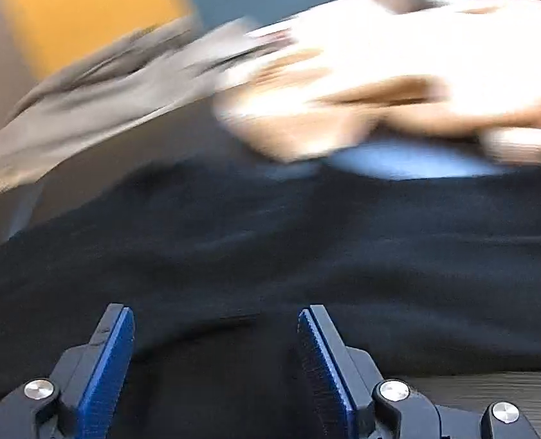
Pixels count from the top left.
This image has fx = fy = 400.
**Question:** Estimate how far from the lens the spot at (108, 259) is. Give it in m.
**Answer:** 0.243 meters

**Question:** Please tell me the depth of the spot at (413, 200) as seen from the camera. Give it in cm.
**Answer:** 22.1 centimeters

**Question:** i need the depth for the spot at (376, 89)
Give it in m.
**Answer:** 0.290 meters

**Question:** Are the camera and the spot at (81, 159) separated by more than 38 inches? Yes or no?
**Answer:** no

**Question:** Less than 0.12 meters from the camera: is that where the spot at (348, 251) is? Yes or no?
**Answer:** no

